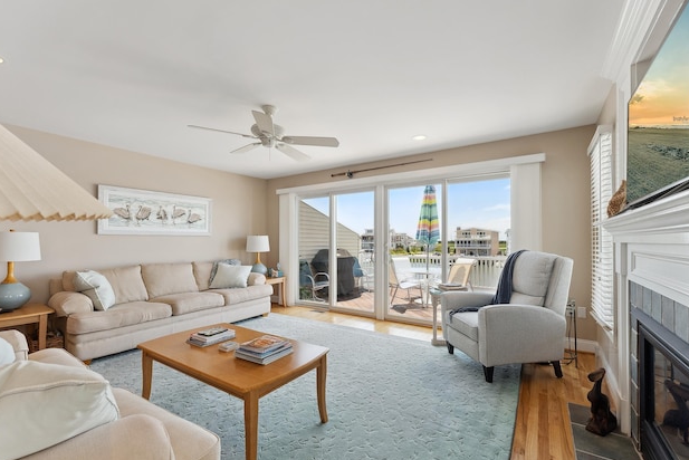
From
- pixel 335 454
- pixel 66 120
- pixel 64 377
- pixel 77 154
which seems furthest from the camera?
pixel 77 154

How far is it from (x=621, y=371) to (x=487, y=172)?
8.20ft

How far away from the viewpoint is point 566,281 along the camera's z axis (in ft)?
8.85

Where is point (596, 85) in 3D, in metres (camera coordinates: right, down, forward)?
(1.94, -1.12, 2.49)

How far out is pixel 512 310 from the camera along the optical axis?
2589 mm

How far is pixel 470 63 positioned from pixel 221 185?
14.2ft

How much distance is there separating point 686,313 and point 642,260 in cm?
56

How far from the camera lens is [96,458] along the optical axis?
83cm

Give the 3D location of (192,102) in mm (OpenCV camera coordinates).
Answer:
(-1296, -1091, 2735)

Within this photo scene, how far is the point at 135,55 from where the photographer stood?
2061 mm

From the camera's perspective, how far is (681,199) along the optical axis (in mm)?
1000

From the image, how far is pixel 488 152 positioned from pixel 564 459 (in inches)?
122

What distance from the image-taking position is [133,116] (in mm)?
3045

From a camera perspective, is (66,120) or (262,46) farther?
(66,120)

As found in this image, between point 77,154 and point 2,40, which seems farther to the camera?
point 77,154

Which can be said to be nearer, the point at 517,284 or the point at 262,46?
the point at 262,46

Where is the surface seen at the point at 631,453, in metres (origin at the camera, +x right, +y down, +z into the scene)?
(1.56, 1.22, 1.76)

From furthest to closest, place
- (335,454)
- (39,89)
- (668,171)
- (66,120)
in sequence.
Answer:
1. (66,120)
2. (39,89)
3. (335,454)
4. (668,171)

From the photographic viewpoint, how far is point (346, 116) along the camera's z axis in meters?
3.07

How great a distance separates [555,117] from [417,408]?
9.62ft

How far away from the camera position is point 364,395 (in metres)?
2.40

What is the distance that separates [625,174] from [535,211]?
1.62 metres

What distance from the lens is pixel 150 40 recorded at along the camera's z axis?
1.92m
